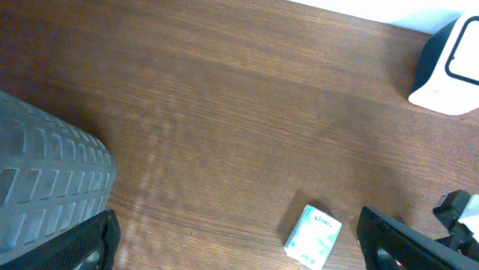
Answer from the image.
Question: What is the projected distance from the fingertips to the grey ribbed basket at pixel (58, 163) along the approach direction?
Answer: about 4.6in

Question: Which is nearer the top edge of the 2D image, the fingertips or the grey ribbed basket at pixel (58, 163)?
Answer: the grey ribbed basket at pixel (58, 163)

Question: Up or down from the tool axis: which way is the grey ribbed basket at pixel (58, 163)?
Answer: down

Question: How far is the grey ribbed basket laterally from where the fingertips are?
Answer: left by 6.6in

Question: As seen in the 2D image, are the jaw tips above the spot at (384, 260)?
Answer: yes

